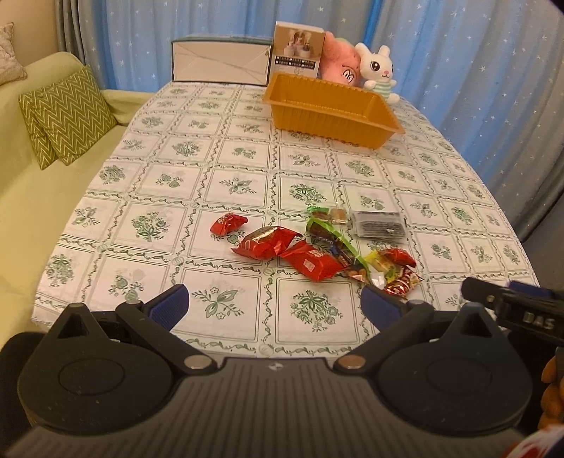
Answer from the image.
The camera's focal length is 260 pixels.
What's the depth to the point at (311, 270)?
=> Looks like 10.8 inches.
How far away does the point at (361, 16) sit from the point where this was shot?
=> Around 25.7 inches.
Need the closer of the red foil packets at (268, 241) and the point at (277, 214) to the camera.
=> The nearer one is the red foil packets at (268, 241).
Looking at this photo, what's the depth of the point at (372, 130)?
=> It's 17.9 inches away.
